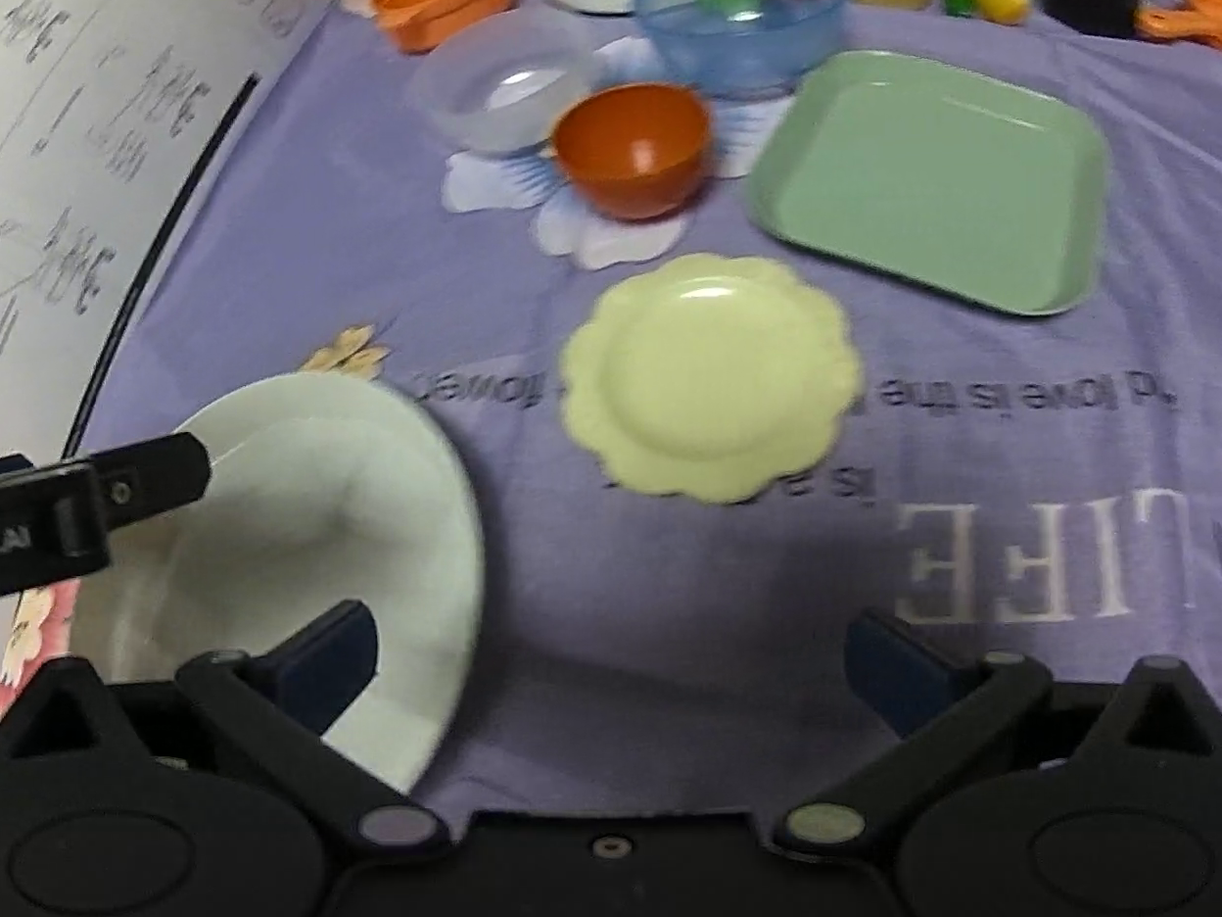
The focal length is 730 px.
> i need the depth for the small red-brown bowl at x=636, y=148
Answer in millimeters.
296mm or so.
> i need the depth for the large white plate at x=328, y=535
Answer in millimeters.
240mm or so.
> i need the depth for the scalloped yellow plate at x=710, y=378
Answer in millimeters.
243mm or so.
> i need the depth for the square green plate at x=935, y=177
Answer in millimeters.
273mm or so.
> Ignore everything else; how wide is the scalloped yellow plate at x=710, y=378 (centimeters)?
It measures about 10.2cm.
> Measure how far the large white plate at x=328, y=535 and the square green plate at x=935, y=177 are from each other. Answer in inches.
Straight line: 11.0in.
